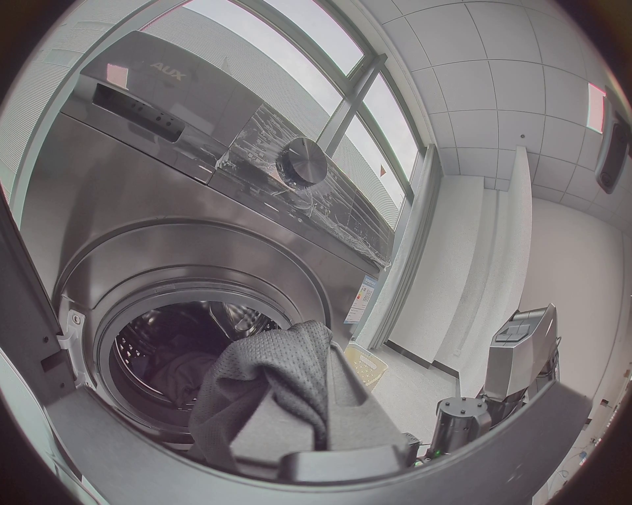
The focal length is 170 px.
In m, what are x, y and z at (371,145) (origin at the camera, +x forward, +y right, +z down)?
(1.390, 0.519, -0.993)

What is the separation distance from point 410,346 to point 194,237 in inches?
99.36

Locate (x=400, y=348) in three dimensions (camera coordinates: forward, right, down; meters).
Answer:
(1.942, 1.131, 1.290)

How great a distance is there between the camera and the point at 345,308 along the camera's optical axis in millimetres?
322

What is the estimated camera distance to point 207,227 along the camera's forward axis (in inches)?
6.04

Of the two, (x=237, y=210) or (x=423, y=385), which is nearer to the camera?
(x=237, y=210)

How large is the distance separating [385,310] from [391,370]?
626mm

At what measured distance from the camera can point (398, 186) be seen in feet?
6.141

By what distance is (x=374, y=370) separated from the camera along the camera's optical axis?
76.6 cm

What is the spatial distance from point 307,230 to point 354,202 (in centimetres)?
10.2

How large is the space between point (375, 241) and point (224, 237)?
0.262 m

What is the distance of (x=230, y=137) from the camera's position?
134 mm

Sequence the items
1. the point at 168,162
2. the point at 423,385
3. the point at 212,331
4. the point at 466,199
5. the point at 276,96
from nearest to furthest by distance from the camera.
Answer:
the point at 168,162, the point at 212,331, the point at 276,96, the point at 423,385, the point at 466,199

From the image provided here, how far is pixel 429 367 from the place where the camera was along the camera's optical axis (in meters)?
1.650

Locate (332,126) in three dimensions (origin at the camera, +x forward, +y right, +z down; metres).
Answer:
(1.011, 0.117, -0.863)

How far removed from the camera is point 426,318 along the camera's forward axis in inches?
74.40

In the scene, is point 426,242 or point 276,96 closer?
point 276,96

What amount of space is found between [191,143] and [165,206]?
6.2cm

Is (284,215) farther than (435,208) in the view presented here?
No

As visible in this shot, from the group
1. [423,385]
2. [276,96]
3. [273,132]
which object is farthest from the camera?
[423,385]

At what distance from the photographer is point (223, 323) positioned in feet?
1.535

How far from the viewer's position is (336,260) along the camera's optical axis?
0.893ft

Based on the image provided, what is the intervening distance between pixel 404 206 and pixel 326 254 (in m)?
2.156
